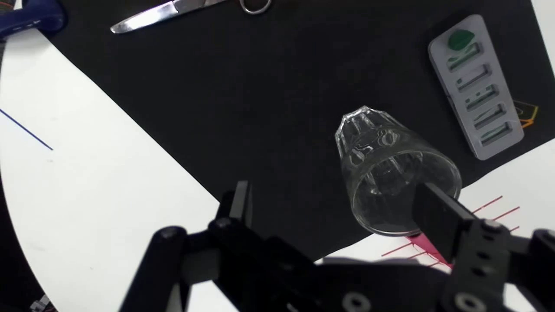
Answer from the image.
Measured from the camera, the closer of the spot at pixel (233,201) and the spot at pixel (389,63) is the spot at pixel (233,201).
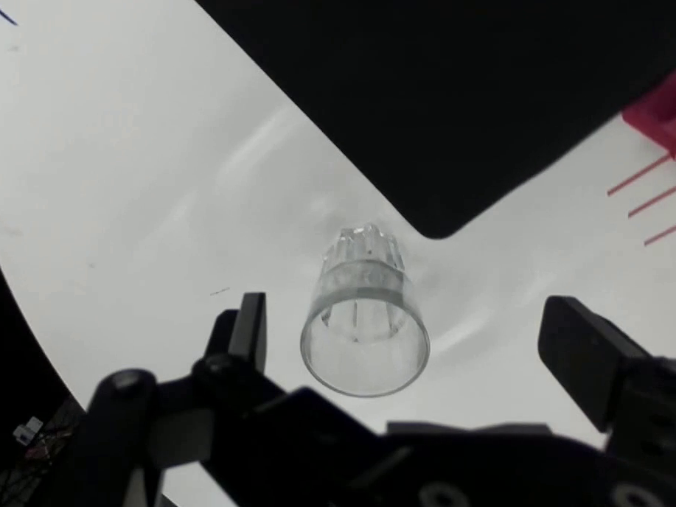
Measured from the camera, the closer of the spot at pixel (132,312) and the spot at pixel (183,431) is the spot at pixel (183,431).
